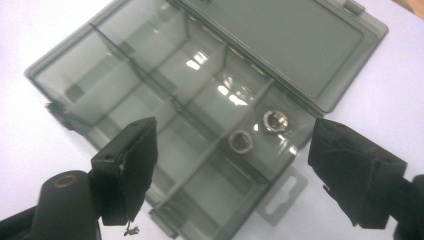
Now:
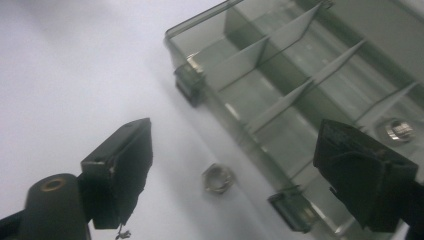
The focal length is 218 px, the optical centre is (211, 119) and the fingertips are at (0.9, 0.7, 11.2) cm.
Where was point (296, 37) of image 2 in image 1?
[172, 47]
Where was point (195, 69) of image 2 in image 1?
[62, 104]
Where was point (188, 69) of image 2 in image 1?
[57, 105]
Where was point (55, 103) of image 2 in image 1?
out of view
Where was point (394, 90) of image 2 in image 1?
[262, 86]
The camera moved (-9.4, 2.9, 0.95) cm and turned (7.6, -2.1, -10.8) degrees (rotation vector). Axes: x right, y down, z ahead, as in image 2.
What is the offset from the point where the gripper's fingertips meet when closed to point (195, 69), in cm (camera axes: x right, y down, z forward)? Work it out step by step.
Same point in image 1: (62, 104)
Lens distortion: small
Corrected for the turn = (62, 104) rotated by (-7.6, 2.1, 10.8) degrees = (77, 107)
Disparity in x = 77 − 195 = -118 px
Pixels from centre = 77 − 211 = -134 px
Depth = (focal length × move right − pixels from centre × move ahead) / disparity = (218 × (-9.4) − (-134) × 0.95) / (-118) = (-2049.2 − (-127.3)) / (-118) = -1921.9 / (-118) = 16.3 cm
Right of the camera = (x − centre x) × depth / focal length = (195 − 211) × 16.3 / 218 = -1.2 cm
Down from the camera = (y − centre y) × depth / focal length = (69 − 119) × 16.3 / 218 = -3.7 cm
Offset = (right, down, depth) − fingertips = (-1.2, -3.7, 16.3) − (0.9, 0.7, 11.2) = (-2.1, -4.4, 5.1) cm
Between the fingers? no
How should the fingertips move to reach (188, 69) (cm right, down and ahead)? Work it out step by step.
Same point in image 1: (57, 105)
Lens distortion: small
Corrected for the turn = (57, 105) rotated by (-7.6, 2.1, 10.8) degrees = (72, 107)
Disparity in x = 72 − 188 = -116 px
Pixels from centre = 72 − 211 = -139 px
Depth = (focal length × move right − pixels from centre × move ahead) / disparity = (218 × (-9.4) − (-139) × 0.95) / (-116) = (-2049.2 − (-132.05)) / (-116) = -1917.15 / (-116) = 16.5 cm
Right of the camera = (x − centre x) × depth / focal length = (188 − 211) × 16.5 / 218 = -1.7 cm
Down from the camera = (y − centre y) × depth / focal length = (69 − 119) × 16.5 / 218 = -3.8 cm
Offset = (right, down, depth) − fingertips = (-1.7, -3.8, 16.5) − (0.9, 0.7, 11.2) = (-2.6, -4.5, 5.3) cm
Between the fingers? no
